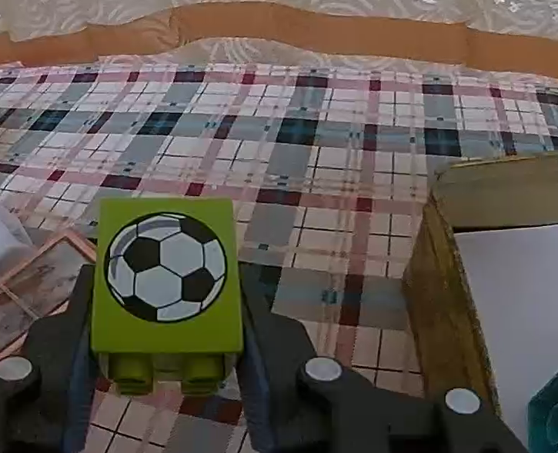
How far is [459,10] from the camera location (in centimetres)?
27.7

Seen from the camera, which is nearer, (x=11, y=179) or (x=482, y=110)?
(x=11, y=179)

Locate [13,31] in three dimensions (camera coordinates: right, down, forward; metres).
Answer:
(-0.220, -0.163, 0.327)

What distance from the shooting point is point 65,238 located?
188 millimetres

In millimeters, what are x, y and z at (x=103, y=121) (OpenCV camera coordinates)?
(-112, -67, 283)

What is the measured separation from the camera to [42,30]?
0.323 metres

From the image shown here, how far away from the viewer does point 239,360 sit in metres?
0.099

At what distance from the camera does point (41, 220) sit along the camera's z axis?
0.727 feet

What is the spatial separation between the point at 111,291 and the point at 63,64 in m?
0.317

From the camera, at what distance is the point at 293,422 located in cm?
7.7

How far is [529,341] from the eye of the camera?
160mm

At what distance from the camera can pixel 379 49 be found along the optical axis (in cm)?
30.6

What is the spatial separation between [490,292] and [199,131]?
183 millimetres

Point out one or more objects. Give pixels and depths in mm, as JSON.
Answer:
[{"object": "cardboard box", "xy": [443, 304], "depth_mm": 144}, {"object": "green brick", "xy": [168, 281], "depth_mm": 98}, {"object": "pink-framed card", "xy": [24, 297], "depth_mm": 166}]

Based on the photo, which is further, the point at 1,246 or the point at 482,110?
the point at 482,110

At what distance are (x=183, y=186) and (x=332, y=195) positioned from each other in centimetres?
7.6

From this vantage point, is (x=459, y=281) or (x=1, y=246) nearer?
(x=459, y=281)

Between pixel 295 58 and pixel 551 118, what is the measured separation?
0.185m
